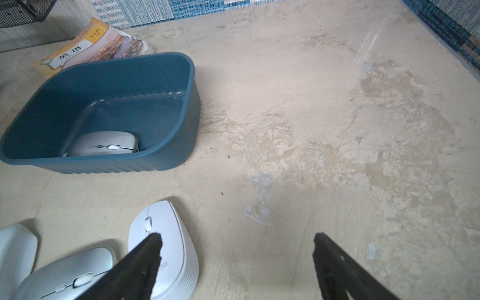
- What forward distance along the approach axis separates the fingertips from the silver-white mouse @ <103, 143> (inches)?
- 6.0 in
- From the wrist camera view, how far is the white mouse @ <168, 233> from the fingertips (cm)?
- 10.9 cm
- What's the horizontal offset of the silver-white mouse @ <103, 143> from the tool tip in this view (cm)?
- 19.0 cm to the left
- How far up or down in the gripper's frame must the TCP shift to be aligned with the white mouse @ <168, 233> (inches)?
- 2.4 in down
